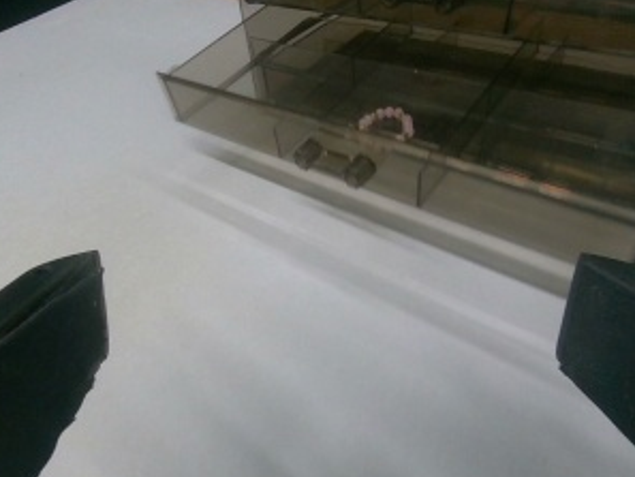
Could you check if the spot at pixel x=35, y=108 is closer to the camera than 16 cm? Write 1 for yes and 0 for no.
0

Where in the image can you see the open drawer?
x=428, y=165

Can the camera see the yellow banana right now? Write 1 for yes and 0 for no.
0

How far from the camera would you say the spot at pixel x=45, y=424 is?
I'd say 6.6 cm.

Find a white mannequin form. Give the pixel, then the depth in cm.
I can't tell, because I don't see any white mannequin form.

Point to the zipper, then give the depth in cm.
I can't see the zipper here.

